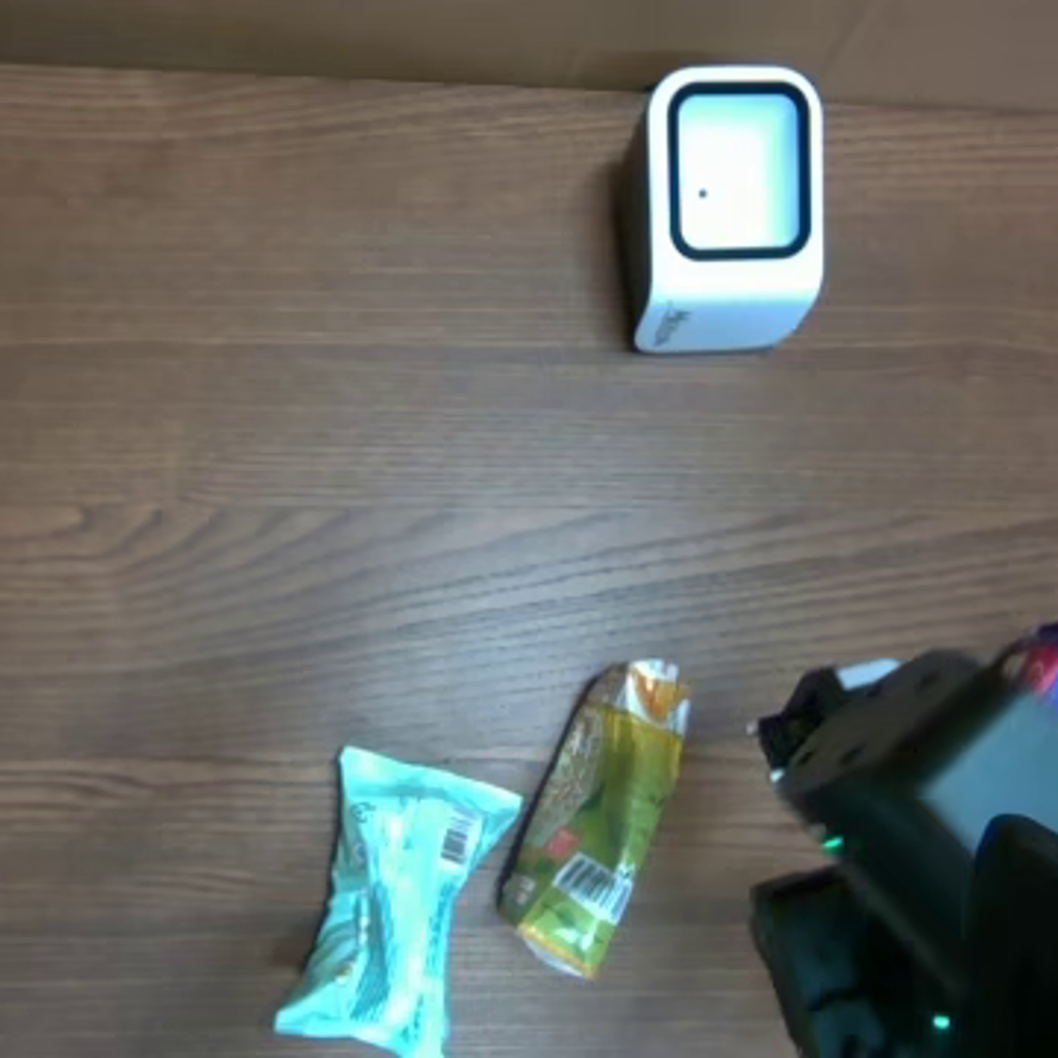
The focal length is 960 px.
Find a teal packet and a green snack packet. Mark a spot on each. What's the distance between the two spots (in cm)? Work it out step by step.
Teal packet: at (383, 938), depth ~ 41.4 cm
Green snack packet: at (598, 815), depth ~ 42.4 cm
Difference across the image ~ 10.8 cm
Depth difference = 42.4 - 41.4 = 1.0 cm
Total distance = sqrt(difference across the image**2 + depth difference**2) = sqrt(10.8**2 + 1.0**2) = 10.8 cm
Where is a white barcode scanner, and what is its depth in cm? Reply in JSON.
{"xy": [730, 210], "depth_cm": 46.7}
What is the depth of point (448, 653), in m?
0.479
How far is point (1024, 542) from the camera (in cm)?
52.1
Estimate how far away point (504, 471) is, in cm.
50.2
